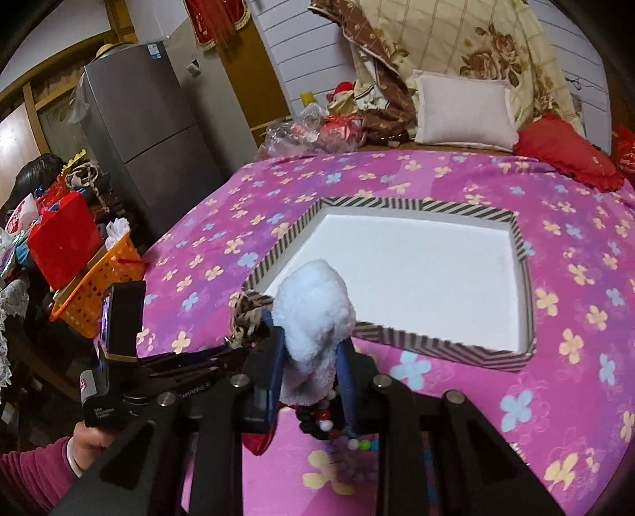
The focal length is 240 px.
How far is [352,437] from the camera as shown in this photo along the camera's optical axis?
15.5 centimetres

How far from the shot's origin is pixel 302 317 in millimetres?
114

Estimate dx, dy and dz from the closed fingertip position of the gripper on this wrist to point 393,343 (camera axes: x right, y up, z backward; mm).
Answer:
(81, -32, -85)

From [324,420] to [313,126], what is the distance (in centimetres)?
104.8

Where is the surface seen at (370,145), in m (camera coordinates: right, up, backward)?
(0.254, 0.499, -0.846)

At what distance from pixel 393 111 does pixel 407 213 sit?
662 millimetres

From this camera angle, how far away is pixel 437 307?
23.3 centimetres

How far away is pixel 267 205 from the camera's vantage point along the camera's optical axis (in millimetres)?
583

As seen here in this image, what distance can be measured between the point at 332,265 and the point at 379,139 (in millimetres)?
719

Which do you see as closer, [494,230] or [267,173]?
[494,230]

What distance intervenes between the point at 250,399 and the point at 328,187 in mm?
537

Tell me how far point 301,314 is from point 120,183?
1519mm

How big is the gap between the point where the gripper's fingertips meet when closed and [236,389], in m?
0.06

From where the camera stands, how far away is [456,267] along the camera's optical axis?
0.26 m

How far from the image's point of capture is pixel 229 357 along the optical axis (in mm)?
224

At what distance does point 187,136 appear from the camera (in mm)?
1176

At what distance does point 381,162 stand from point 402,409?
0.65 meters

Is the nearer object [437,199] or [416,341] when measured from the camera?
[416,341]

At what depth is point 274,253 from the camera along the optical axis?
0.35 m

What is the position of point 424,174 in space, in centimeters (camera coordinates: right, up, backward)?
(25.6, 21.2, -45.4)

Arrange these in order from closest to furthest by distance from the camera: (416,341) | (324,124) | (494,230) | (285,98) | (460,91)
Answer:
1. (416,341)
2. (494,230)
3. (460,91)
4. (324,124)
5. (285,98)

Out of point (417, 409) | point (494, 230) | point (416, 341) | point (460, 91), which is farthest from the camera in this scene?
point (460, 91)

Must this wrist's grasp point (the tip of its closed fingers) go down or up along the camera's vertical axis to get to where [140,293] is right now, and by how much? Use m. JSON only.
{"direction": "up", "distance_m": 0.020}

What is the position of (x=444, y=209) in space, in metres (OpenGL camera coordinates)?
(0.207, 0.092, -0.313)

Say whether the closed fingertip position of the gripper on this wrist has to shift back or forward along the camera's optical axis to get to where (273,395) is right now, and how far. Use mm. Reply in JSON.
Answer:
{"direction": "back", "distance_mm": 54}

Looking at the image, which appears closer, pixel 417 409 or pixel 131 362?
pixel 417 409

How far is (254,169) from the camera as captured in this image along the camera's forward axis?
0.82m
